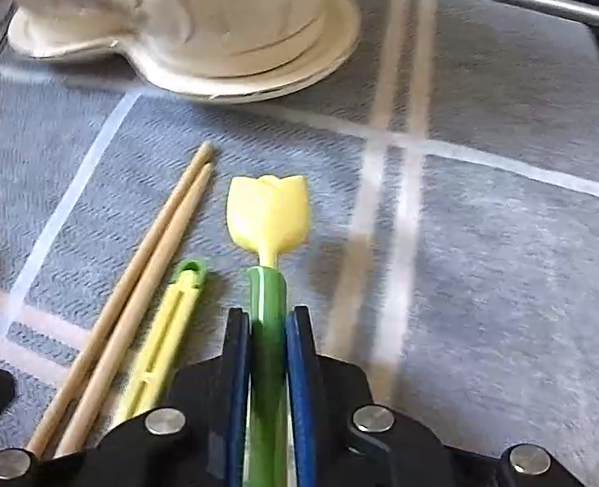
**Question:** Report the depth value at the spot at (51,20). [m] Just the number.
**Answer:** 0.194

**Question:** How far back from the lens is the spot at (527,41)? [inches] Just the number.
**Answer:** 8.8

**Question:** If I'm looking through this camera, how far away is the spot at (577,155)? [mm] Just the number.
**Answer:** 182

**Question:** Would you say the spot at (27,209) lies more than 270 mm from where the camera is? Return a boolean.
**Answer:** False

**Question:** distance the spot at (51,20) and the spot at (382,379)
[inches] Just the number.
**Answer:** 8.1

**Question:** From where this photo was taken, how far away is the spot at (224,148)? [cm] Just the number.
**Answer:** 19.2

